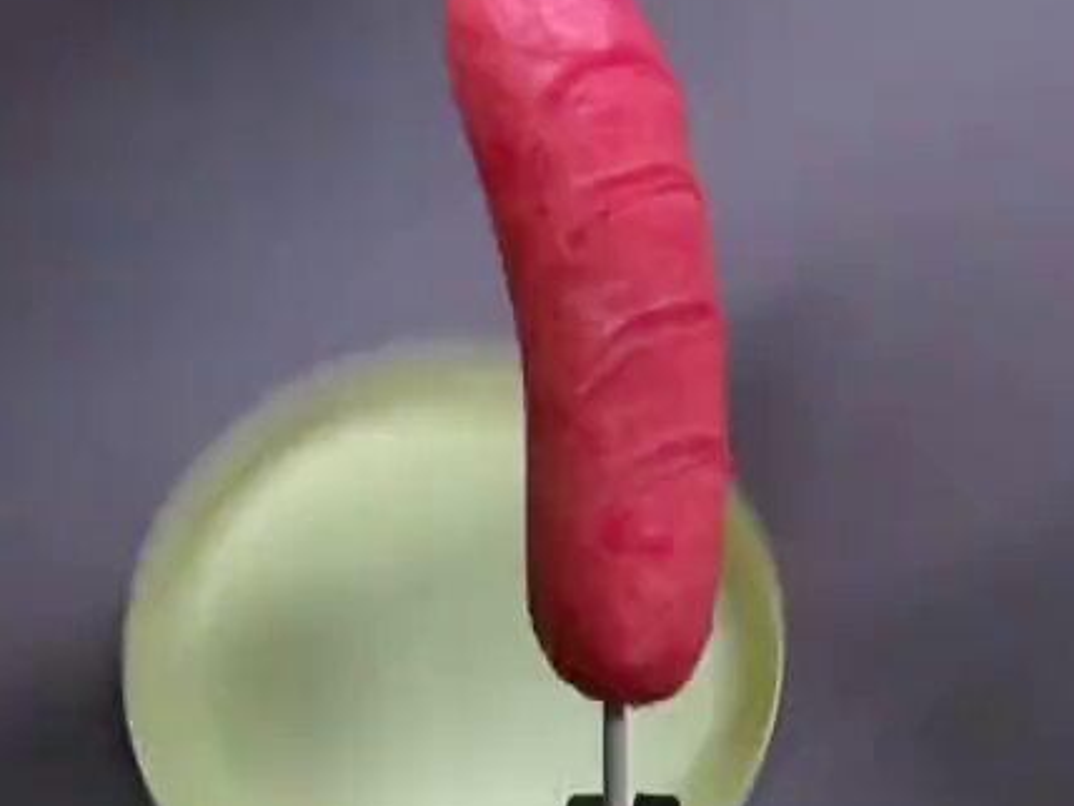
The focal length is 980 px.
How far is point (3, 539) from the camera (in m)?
0.26
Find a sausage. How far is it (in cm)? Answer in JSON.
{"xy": [602, 321], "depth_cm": 11.3}
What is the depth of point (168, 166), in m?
0.24
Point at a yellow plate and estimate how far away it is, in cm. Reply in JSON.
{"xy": [299, 647], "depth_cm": 27.9}
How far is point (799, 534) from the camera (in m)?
0.31
